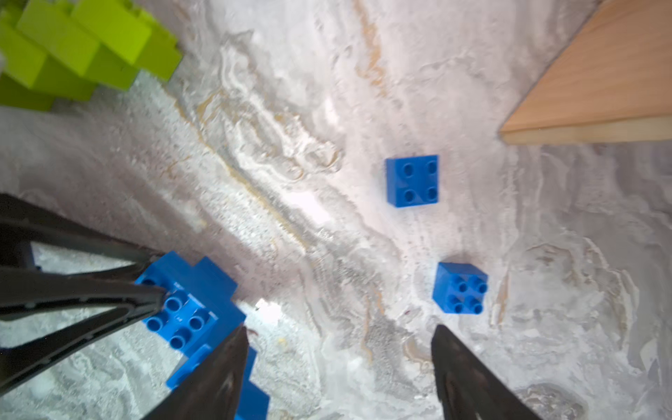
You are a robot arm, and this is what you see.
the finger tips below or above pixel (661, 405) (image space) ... above
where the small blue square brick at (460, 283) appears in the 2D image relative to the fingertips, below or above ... above
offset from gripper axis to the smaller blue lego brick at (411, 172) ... right 49 mm / up 36 mm
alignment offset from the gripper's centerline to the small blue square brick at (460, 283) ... right 91 mm / down 39 mm
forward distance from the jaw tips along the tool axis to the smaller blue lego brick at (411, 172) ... 86 mm
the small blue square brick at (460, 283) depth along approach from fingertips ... 70 mm
